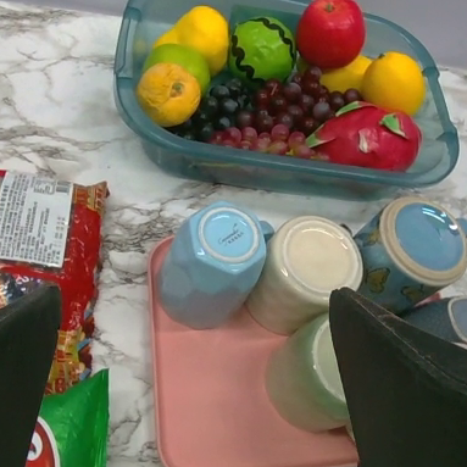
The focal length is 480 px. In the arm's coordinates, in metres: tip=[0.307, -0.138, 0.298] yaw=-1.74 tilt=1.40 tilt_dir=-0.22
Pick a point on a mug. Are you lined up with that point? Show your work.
Mug: pixel (212, 267)
Spot straight below the gripper: (123, 429)
Gap right in the picture ~ 0.047 m
Gap up in the picture ~ 0.098 m
Picture right, in the arm's axes = (cos(yaw), sin(yaw)) = (cos(-1.74), sin(-1.74)) = (-0.168, -0.986)
Picture up, in the arm's axes = (-sin(yaw), cos(yaw)) = (0.986, -0.168)
Move = gap right * picture right + gap up * picture up = 0.047 * (-0.168, -0.986) + 0.098 * (0.986, -0.168) = (0.089, -0.063) m
Target = tip + move = (0.307, -0.138) + (0.089, -0.063) = (0.396, -0.201) m
Length of the move = sqrt(0.089**2 + (-0.063)**2) = 0.109 m
Lined up (within 0.02 m)? 0.109 >= 0.02, so no
